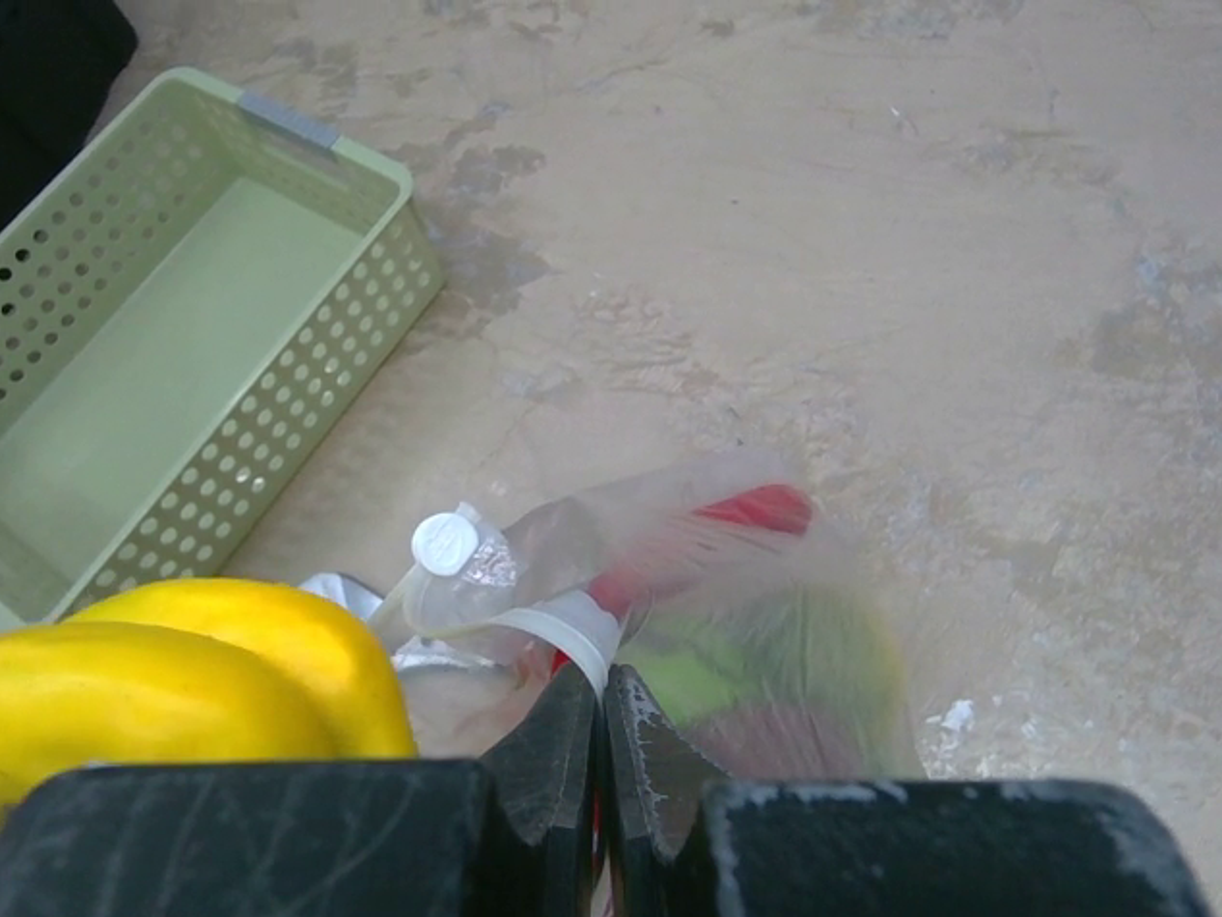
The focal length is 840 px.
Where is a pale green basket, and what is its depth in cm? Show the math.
Location: (66, 439)
Endpoints: (14, 222), (282, 486)
Apparent size = sqrt((282 - 14)^2 + (486 - 222)^2) = 376 px
Physical size: about 22.0 cm
Distance = focal length * physical size / apparent size = 840 * 22.0 / 376 = 49.1 cm
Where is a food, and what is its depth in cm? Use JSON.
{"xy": [265, 618], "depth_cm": 16.8}
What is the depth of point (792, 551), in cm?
40.0
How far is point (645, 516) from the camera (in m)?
0.419
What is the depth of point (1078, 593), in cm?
38.4
